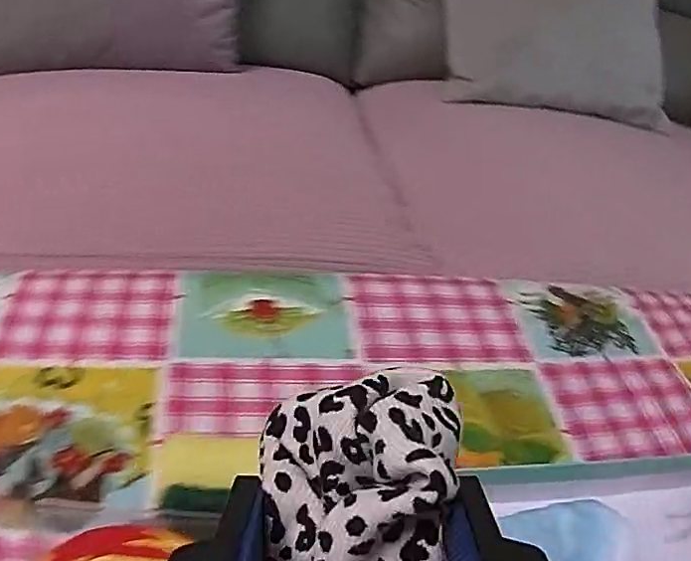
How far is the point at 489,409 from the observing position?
370 millimetres

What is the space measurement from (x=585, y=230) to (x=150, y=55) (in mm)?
607

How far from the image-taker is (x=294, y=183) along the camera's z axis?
23.57 inches

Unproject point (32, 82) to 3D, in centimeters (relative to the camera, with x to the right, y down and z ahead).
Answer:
(-43.2, -28.4, 73.9)

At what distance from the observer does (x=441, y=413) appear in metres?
0.120

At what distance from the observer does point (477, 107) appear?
2.789 feet

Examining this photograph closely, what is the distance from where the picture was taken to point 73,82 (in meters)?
0.738

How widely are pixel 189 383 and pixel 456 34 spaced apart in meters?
0.722

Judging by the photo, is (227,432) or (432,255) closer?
(227,432)

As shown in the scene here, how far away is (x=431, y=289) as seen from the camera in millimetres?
459

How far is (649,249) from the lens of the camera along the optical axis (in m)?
0.596

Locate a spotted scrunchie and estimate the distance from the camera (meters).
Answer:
(369, 549), 0.101 meters

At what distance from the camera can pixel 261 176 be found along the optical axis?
60.3 centimetres

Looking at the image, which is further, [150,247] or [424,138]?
[424,138]

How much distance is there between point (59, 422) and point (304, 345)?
6.40 inches

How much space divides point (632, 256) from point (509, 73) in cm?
40.5

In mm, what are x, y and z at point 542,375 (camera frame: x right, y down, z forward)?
(136, 64, 401)
